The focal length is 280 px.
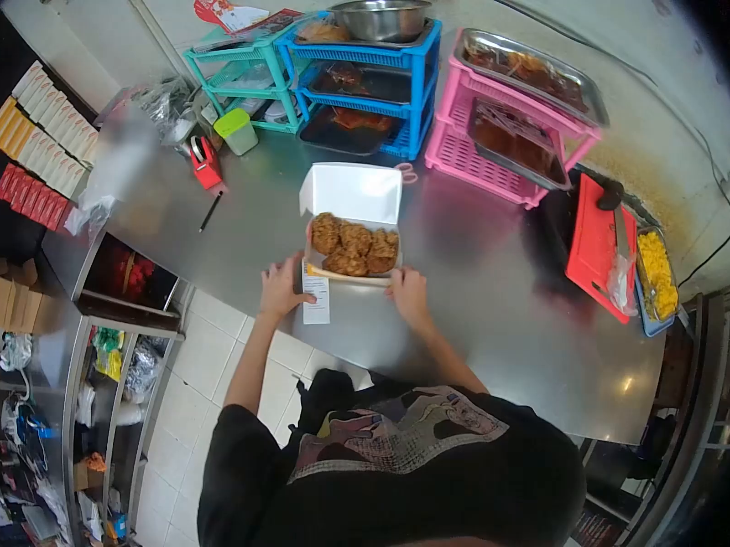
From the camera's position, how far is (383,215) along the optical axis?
555 mm

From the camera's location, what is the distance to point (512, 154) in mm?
441

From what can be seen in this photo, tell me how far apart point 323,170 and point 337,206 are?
0.258 feet

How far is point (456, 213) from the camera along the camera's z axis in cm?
68.2

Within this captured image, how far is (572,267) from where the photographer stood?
493mm

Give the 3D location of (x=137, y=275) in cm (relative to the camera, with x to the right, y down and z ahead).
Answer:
(-114.3, 0.5, 108.3)

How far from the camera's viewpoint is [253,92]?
0.582 meters

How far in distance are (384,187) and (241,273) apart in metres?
0.789

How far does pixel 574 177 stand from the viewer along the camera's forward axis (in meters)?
0.599

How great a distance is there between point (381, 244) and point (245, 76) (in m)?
0.646

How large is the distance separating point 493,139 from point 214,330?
1.527 m

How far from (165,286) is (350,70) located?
5.159 feet

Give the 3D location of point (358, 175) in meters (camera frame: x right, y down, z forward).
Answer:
(-0.011, -0.191, 0.526)

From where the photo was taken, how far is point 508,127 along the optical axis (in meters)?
0.458

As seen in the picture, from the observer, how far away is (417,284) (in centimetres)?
47.7

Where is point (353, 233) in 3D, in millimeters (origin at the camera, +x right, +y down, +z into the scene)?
(-22, -78, 551)

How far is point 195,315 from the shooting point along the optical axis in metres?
1.362

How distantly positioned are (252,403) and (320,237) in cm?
34.3
